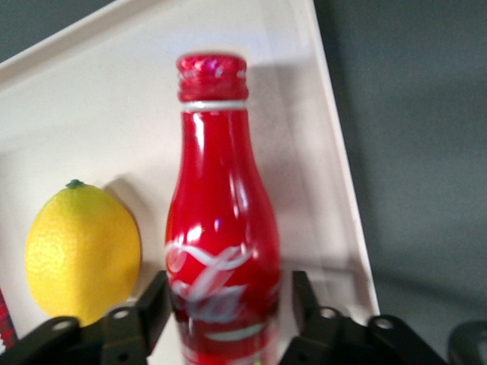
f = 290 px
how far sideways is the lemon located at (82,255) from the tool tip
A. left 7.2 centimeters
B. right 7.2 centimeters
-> A
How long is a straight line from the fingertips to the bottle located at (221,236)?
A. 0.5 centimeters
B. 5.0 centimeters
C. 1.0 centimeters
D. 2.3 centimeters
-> B
